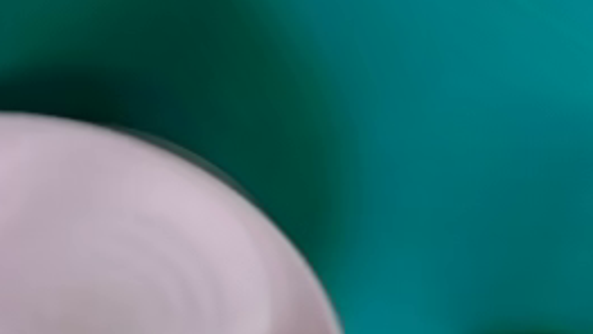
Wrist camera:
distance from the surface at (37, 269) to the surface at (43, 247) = 6 mm
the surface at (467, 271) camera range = 196 mm
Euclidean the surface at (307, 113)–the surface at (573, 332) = 99 mm
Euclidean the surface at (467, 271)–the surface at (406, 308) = 20 mm
